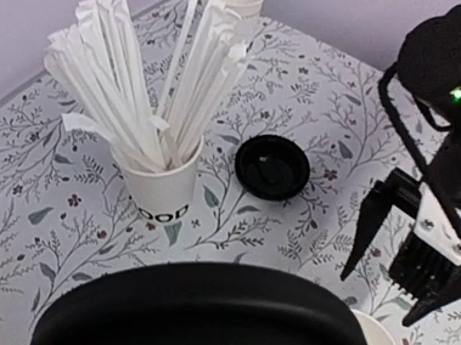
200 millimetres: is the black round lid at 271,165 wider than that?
No.

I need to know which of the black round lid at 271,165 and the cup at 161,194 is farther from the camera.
The black round lid.

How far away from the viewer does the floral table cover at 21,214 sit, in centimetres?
Roughly 47 centimetres.

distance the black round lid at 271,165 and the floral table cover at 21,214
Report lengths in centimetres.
Roughly 31 centimetres.

